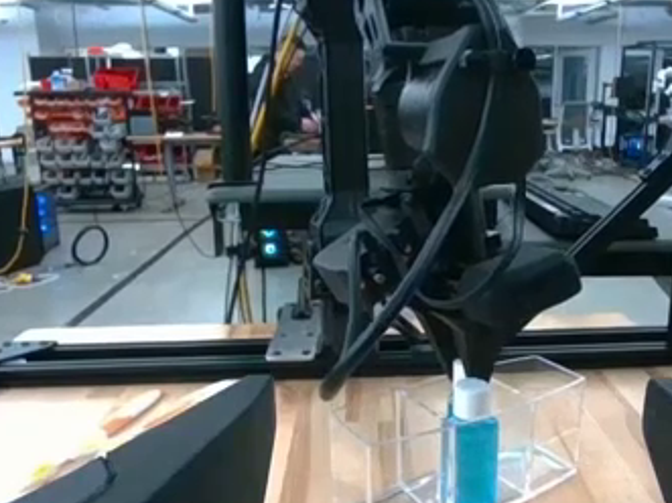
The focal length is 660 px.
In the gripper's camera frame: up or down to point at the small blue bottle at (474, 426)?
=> Should be down.
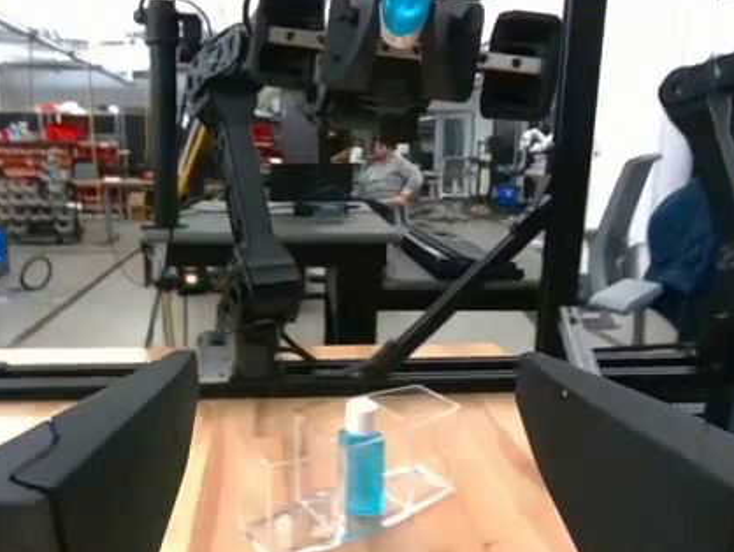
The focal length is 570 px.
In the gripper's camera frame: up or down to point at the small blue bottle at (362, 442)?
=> Should be down.
